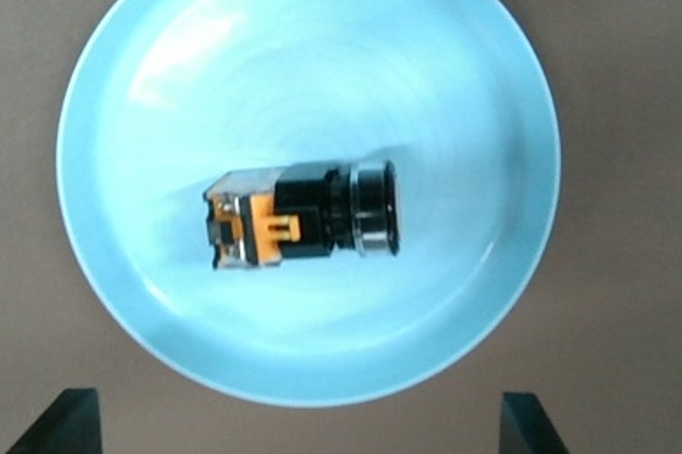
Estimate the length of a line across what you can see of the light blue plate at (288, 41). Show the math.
Physical span ≈ 18.4 cm
Opposite edges: (58, 161), (558, 161)
Span in the image = 558 − 58 = 500 px
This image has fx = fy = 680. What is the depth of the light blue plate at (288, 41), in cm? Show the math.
Depth = focal length × physical span ÷ span in the image = 680 × 18.4 ÷ 500 = 25.0 cm
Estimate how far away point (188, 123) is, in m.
0.260
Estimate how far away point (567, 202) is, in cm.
27.5
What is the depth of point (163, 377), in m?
0.289
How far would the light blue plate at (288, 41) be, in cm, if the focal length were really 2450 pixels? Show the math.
Depth = focal length × physical span ÷ span in the image = 2450 × 18.4 ÷ 500 = 90.2 cm
